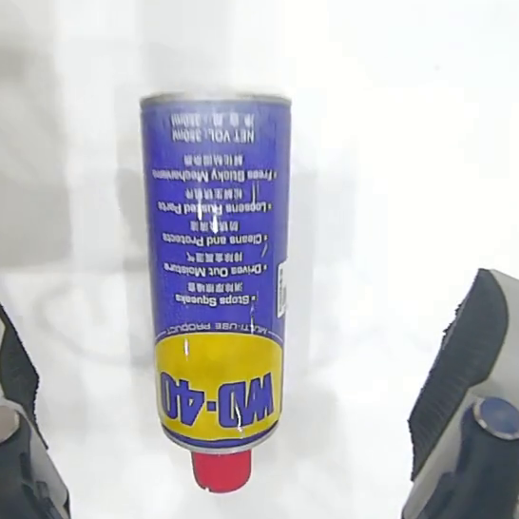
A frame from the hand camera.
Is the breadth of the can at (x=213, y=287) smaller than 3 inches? yep
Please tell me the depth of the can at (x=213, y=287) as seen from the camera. 7.8 inches
